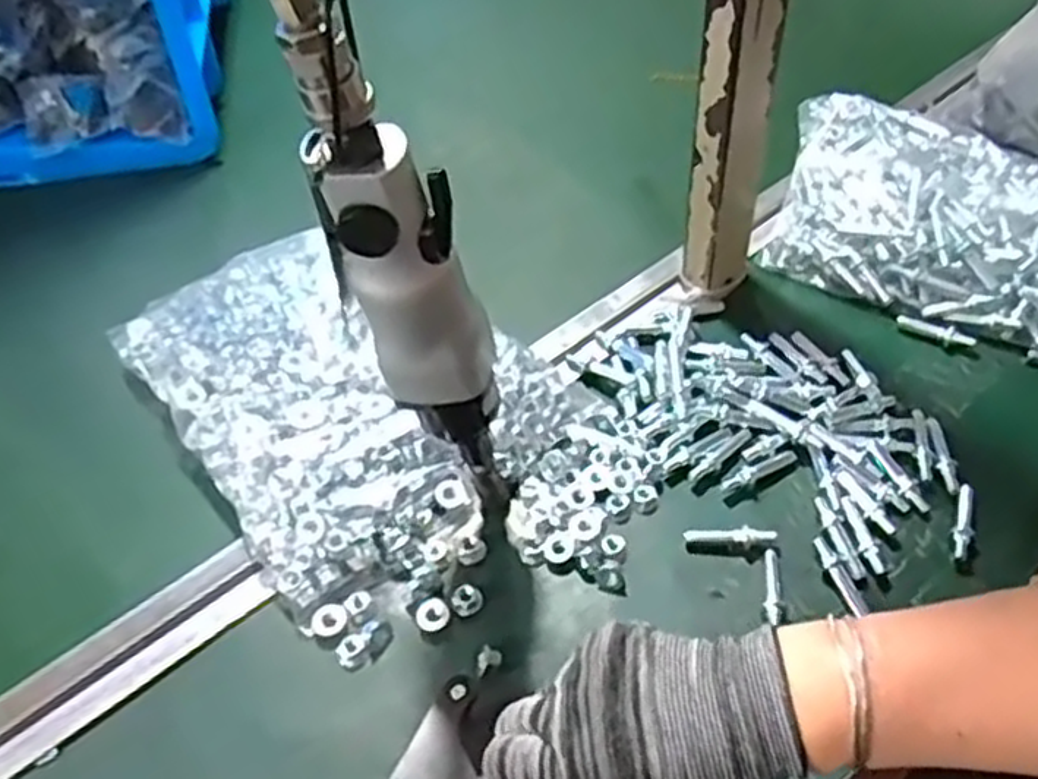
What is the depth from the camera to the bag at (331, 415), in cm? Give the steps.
Edge pixels: (232, 260), (446, 570)
True size parallel to the image plane ≈ 22.2 cm
Size in pixels = √((446 - 232)² + (570 - 260)²) = 377 px
Focal length ≈ 970 px
Distance = focal length · true size / size in pixels = 970 · 22.2 / 377 = 57.1 cm
